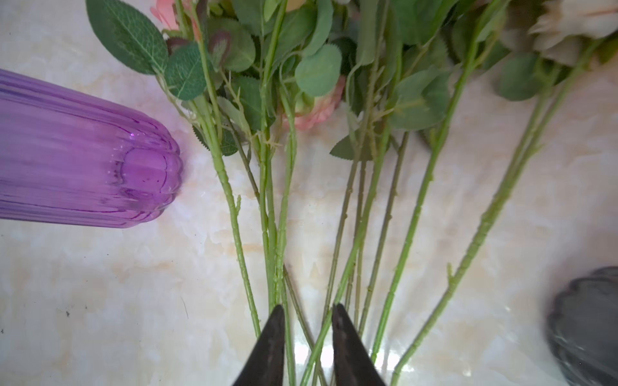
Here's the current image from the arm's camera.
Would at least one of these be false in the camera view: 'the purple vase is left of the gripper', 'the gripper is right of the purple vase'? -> No.
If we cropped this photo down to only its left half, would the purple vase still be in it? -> Yes.
